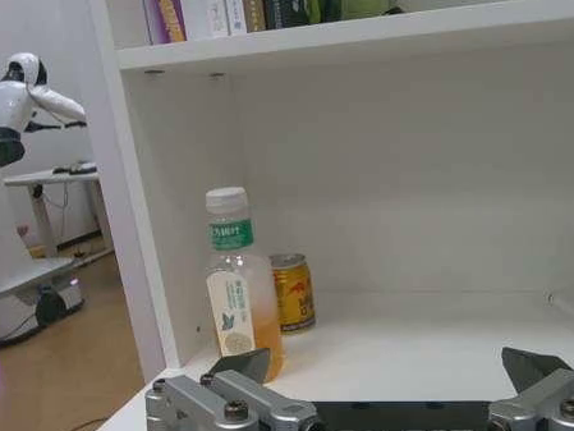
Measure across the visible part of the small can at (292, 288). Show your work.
True size ~ 9.4 cm
Edges: (288, 255), (299, 329)
Size in the image = sqrt((299 - 288)**2 + (329 - 255)**2) = 75 px
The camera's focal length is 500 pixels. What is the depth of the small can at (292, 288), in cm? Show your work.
Depth = focal length * true size / size in the image = 500 * 9.4 / 75 = 62.7 cm
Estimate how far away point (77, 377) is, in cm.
208.9
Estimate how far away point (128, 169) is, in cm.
51.1
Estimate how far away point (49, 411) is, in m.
1.86
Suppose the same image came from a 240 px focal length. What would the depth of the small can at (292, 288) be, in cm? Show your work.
Depth = focal length * true size / size in the image = 240 * 9.4 / 75 = 30.1 cm
